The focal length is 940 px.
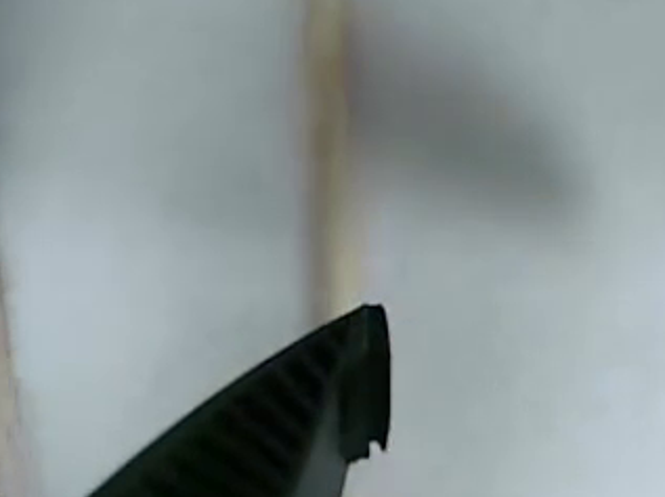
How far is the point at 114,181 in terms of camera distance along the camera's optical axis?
5.61 inches

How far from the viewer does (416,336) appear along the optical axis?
14.8 centimetres

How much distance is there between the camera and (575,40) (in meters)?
0.136

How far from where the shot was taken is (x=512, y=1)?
0.444ft

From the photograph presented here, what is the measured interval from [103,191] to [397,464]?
6.3 cm

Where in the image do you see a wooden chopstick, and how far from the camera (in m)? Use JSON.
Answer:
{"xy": [313, 36], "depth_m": 0.139}

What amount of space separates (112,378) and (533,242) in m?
0.069

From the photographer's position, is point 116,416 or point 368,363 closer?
point 368,363

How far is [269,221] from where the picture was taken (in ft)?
0.464

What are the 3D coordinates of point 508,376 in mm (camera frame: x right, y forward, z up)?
(27, 146, -20)

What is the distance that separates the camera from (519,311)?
143 mm

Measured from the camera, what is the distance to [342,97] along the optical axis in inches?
5.51

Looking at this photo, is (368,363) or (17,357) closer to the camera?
(368,363)

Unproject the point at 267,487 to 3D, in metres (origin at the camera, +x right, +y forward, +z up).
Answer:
(-0.007, 0.101, -0.025)

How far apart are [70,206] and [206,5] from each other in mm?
36

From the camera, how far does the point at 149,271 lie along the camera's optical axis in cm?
14.5

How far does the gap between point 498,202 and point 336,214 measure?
0.025 m
